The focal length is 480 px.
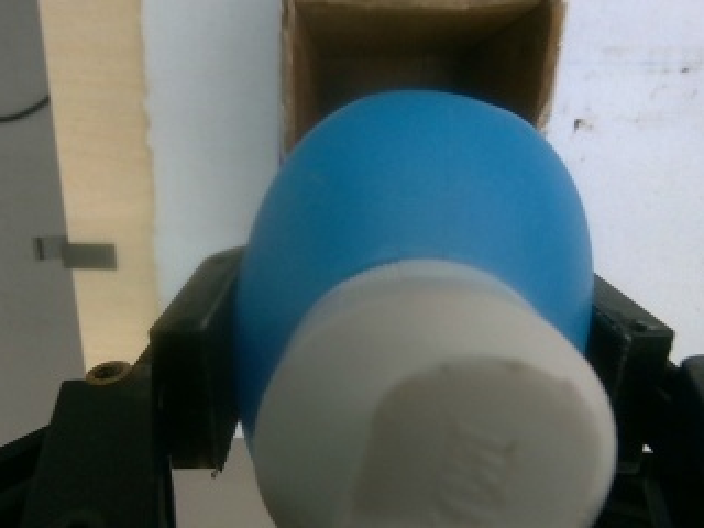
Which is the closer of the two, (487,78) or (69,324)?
(487,78)

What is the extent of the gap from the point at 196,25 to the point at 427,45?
167 mm

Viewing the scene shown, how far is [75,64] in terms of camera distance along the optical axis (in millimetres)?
347

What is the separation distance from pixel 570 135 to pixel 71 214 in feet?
1.257

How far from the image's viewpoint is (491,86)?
24.2cm

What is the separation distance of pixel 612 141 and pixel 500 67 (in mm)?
157

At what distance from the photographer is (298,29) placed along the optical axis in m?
0.184

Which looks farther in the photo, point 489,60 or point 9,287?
point 9,287

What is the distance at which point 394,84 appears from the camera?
1.082ft

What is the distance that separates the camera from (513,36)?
21.2cm

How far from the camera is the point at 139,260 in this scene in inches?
15.04

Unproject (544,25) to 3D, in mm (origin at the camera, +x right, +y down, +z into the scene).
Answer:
(70, -87, 175)

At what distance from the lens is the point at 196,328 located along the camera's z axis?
0.240ft

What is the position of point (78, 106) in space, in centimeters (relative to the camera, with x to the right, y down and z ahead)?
(-20.8, -11.9, 35.5)

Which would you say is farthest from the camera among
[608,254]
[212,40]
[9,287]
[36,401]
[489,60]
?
[36,401]

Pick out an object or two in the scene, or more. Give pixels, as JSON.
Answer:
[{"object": "white cap", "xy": [438, 423]}]

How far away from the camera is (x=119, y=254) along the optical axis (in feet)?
1.251

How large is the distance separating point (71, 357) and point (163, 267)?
918mm
